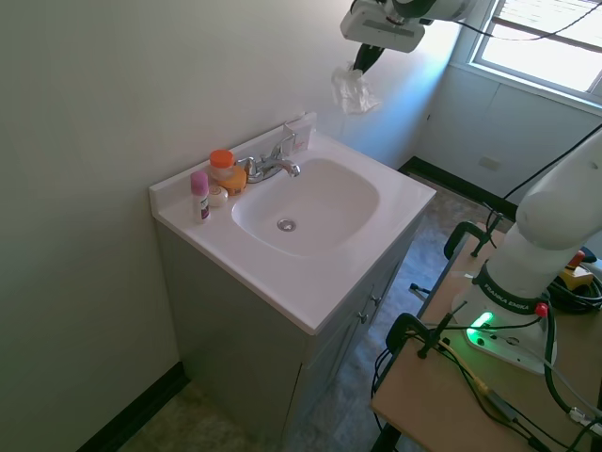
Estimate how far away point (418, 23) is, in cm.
80.3
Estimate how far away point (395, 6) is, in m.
0.656
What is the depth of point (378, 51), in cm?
87.3
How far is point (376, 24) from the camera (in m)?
0.804
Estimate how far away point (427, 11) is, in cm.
64.9
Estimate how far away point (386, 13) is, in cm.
77.3
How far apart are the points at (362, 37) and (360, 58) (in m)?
0.071
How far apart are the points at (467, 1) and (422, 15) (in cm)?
9.4
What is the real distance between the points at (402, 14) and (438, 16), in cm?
7.4
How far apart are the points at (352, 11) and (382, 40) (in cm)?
10.5
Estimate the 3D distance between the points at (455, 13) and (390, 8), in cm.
13.8
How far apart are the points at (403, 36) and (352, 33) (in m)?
0.131
